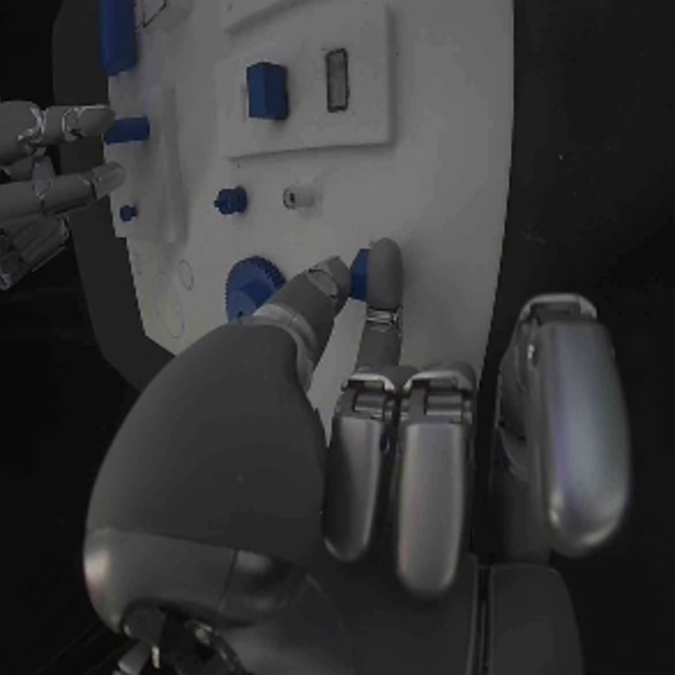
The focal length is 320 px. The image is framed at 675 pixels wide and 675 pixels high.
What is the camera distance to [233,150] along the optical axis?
17.1 cm

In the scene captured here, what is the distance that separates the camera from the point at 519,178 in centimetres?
10.9

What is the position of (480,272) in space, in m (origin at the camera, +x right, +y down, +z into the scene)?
(0.062, -0.022, 0.128)

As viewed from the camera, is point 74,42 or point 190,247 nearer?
point 190,247

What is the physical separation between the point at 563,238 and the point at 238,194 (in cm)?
17.6

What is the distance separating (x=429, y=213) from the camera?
0.132m

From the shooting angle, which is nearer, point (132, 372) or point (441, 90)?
point (441, 90)

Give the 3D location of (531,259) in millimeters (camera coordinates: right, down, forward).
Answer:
(82, -26, 117)

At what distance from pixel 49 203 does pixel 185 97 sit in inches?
4.59

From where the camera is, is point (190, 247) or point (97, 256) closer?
point (190, 247)

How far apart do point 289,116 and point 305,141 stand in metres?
0.015

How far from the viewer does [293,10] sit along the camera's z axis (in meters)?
0.127

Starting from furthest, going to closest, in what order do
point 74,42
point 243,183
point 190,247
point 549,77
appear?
point 74,42 → point 190,247 → point 243,183 → point 549,77

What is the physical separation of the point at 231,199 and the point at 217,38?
0.293ft

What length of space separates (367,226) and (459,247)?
0.149 ft

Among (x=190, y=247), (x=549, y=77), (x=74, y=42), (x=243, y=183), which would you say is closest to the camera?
(x=549, y=77)

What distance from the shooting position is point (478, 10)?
0.297ft

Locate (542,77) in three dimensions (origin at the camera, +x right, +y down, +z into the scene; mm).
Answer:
(81, -80, 91)

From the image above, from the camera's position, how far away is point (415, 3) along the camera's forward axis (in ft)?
0.332

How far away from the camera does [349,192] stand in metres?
0.149

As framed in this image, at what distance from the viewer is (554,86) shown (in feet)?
0.294

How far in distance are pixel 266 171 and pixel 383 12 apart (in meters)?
0.098

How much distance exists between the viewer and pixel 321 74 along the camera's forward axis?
0.126m
